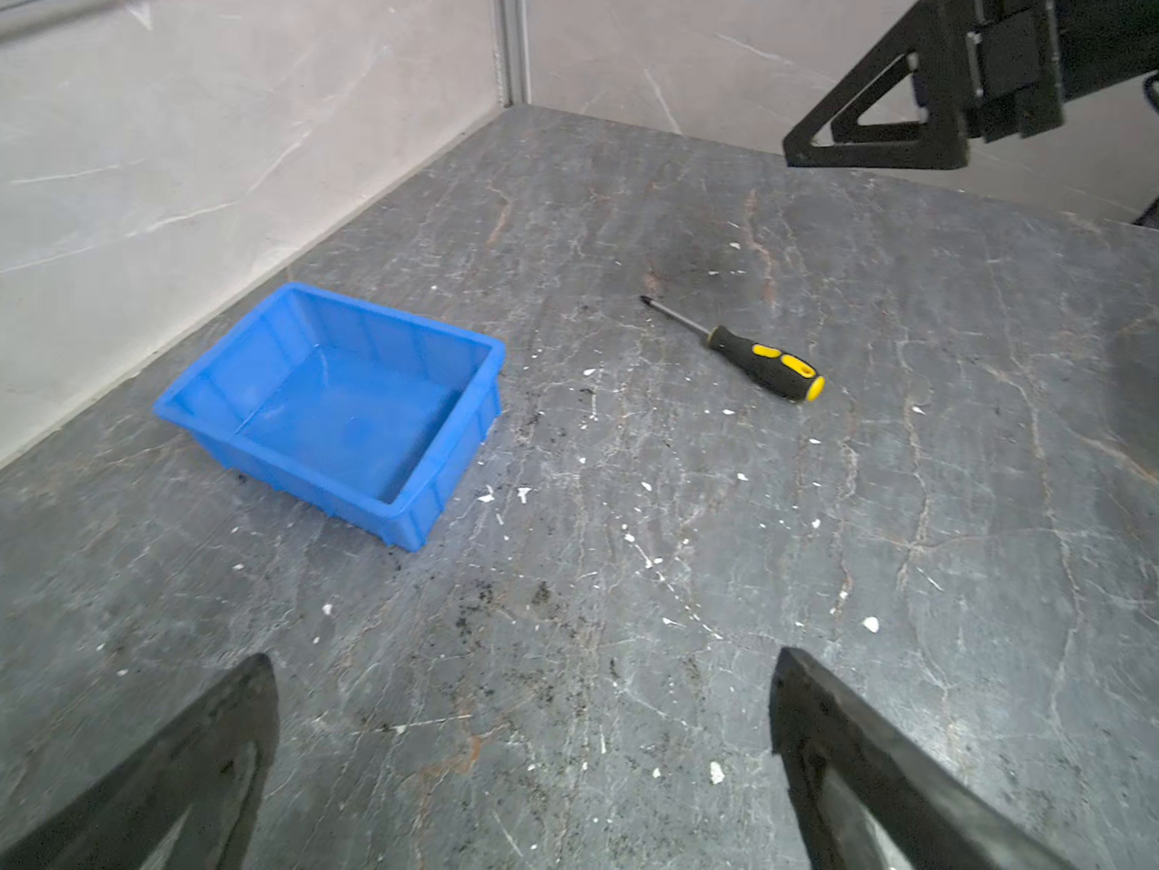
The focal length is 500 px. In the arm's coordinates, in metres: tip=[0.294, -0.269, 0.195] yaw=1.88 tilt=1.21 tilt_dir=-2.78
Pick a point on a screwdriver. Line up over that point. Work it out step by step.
Screwdriver: pixel (780, 371)
Going straight down, the gripper lands at: (569, 816)
Offset right in the image ≈ 0.168 m
Offset up in the image ≈ 0.235 m
Image right, in the arm's axes = (cos(yaw), sin(yaw)) = (cos(1.88), sin(1.88)) = (-0.304, 0.953)
Image up, in the arm's axes = (-sin(yaw), cos(yaw)) = (-0.953, -0.304)
Move = offset right * image right + offset up * image up = 0.168 * (-0.304, 0.953) + 0.235 * (-0.953, -0.304) = (-0.275, 0.089) m
New position = tip + move = (0.294, -0.269) + (-0.275, 0.089) = (0.019, -0.180) m
Distance to move = sqrt((-0.275)^2 + 0.089^2) = 0.289 m
Lined up before the move (within 0.02 m)? 0.289 >= 0.02, so no
